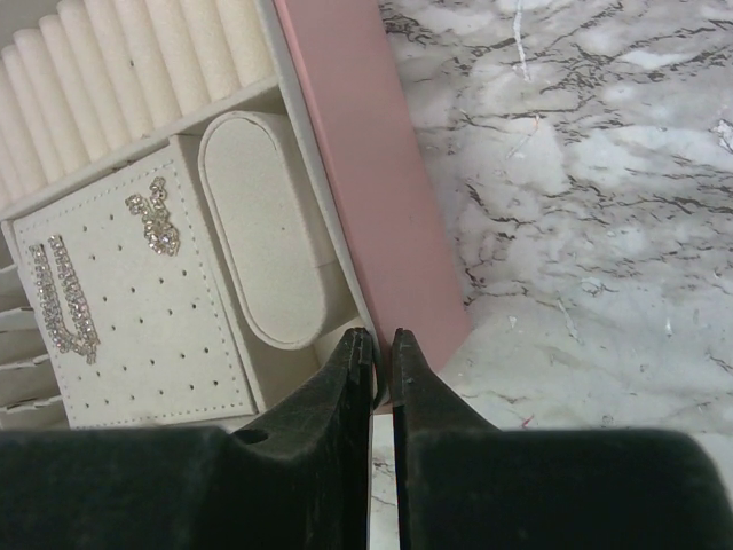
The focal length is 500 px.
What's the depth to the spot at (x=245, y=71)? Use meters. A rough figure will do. Roughly 0.16 m from the viewpoint.
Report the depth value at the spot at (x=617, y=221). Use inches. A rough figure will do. The spot at (x=617, y=221) sits about 7 in away.
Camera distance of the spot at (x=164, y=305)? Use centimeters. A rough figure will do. I'd say 18 cm.
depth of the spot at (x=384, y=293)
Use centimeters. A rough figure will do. About 15 cm.
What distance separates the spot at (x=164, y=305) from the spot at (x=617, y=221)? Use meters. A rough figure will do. It comes to 0.17 m.
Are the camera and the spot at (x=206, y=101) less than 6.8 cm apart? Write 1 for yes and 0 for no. 0
